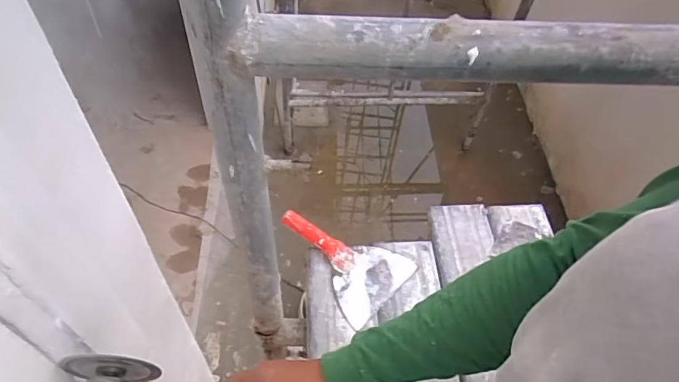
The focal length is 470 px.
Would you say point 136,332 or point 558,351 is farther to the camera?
point 136,332

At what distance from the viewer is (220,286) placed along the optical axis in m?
2.524

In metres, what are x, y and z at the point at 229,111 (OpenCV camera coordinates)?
(-0.083, -0.059, 0.353)

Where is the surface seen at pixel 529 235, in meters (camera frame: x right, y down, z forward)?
(0.317, 0.075, 0.790)

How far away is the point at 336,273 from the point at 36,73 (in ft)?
1.623

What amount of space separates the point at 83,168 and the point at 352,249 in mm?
436

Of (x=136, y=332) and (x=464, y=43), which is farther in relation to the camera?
(x=136, y=332)

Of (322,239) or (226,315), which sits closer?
(322,239)

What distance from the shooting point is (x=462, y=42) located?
1.043ft

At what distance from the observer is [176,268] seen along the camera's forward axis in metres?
2.536

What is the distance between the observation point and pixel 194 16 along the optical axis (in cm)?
29.5

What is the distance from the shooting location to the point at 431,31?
0.318 m

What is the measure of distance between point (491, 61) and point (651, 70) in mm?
113

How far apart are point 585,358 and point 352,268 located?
1.709ft

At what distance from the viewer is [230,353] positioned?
241.0 centimetres

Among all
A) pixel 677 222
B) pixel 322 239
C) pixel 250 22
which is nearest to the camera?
pixel 677 222

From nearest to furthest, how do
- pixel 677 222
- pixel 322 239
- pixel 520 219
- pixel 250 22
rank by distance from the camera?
pixel 677 222 → pixel 250 22 → pixel 322 239 → pixel 520 219

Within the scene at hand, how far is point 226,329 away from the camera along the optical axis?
245.9 cm

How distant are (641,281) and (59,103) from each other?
71.5 cm

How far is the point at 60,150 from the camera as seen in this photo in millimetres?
699

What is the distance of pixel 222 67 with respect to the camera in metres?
0.321

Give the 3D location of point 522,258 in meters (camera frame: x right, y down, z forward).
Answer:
(0.164, 0.060, 0.422)

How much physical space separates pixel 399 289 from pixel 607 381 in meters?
0.515
